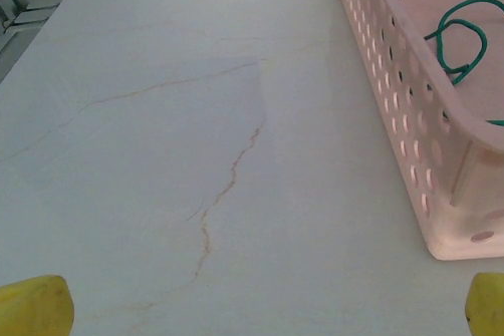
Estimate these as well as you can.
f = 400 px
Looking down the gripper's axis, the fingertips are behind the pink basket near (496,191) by 3 centimetres.
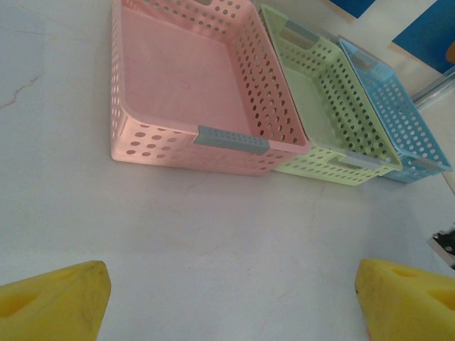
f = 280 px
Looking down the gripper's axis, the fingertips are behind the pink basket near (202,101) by 32 centimetres.
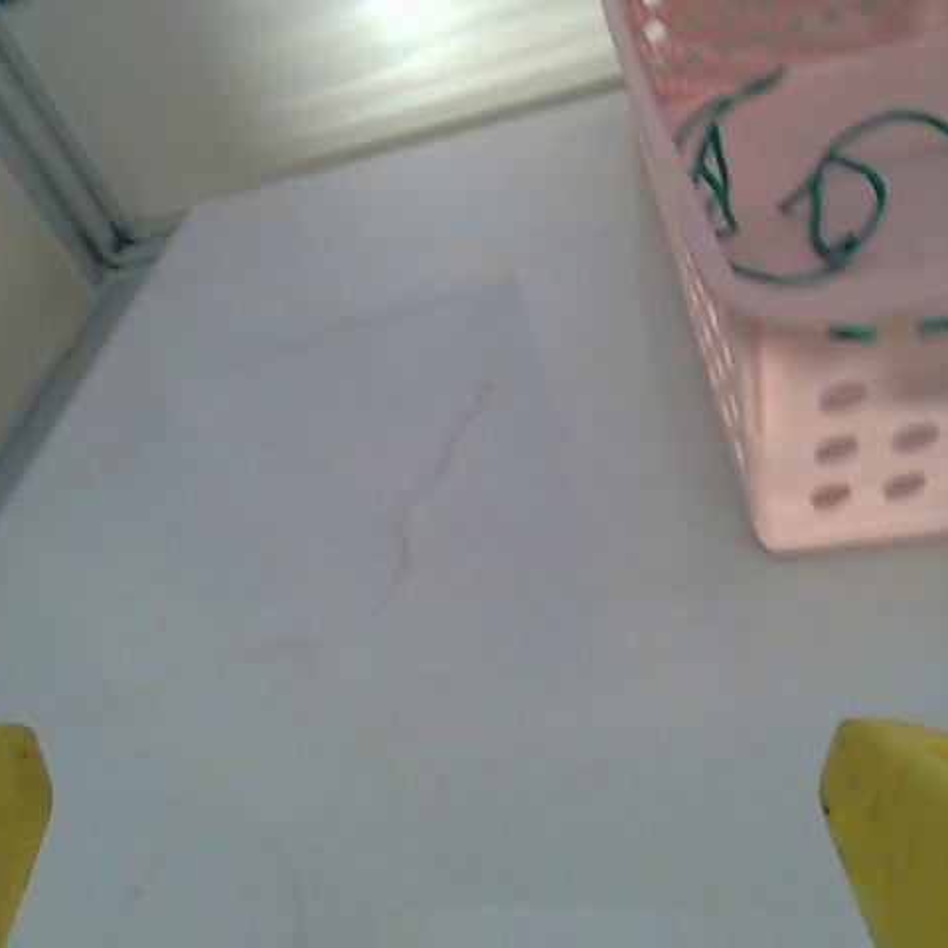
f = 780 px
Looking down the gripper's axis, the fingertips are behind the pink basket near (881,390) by 7 centimetres.
